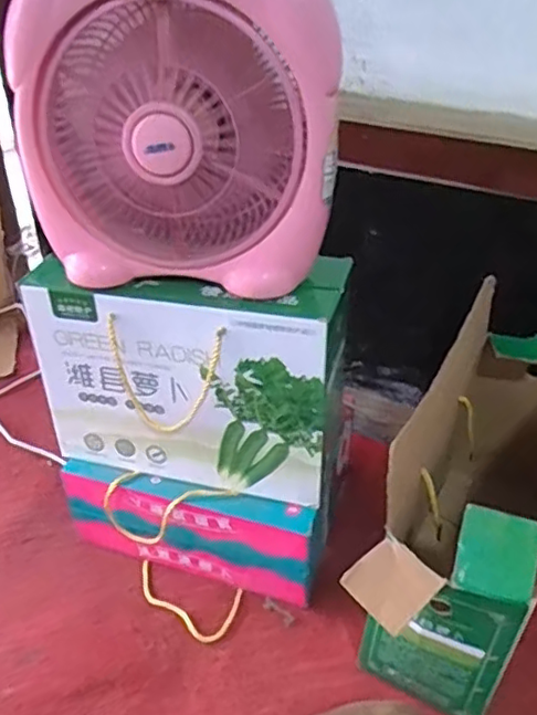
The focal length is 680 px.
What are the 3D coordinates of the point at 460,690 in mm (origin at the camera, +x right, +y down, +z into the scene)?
(200, 347, 735)

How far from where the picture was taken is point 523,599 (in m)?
0.598

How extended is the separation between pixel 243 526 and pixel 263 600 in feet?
0.400

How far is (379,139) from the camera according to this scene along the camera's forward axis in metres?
0.949

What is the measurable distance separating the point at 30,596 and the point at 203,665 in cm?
25.5

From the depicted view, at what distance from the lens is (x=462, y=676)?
2.365 feet

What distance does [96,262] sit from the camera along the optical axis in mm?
743

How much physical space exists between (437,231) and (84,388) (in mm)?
571

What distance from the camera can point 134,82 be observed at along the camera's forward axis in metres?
0.625

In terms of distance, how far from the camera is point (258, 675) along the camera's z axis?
0.822 metres

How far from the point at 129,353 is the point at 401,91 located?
59.3 centimetres

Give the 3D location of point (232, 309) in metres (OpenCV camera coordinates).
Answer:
(-0.038, -0.051, 0.717)

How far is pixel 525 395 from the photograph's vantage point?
0.941 m

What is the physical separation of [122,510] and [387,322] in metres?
0.522

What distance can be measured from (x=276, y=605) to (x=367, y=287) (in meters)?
0.491

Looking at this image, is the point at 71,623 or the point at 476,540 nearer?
the point at 476,540

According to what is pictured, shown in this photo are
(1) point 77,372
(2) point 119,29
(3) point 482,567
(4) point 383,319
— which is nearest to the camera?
(3) point 482,567

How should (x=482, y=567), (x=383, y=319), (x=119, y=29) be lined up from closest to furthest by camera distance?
(x=482, y=567)
(x=119, y=29)
(x=383, y=319)

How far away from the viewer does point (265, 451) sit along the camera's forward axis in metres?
0.804

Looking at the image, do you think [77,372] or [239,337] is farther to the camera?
[77,372]

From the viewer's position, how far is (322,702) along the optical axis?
79.8cm

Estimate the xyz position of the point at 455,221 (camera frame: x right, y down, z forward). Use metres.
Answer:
(0.283, -0.206, 1.027)

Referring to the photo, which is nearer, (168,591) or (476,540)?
(476,540)
